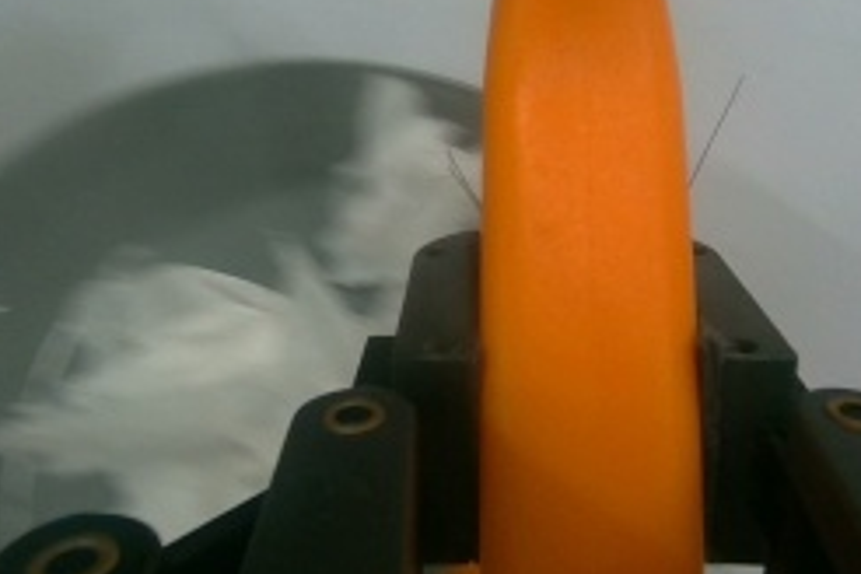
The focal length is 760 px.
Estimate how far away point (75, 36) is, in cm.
25.8
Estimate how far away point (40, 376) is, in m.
0.20
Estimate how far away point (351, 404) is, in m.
0.07
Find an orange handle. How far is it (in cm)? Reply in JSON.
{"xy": [593, 547], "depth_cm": 7.5}
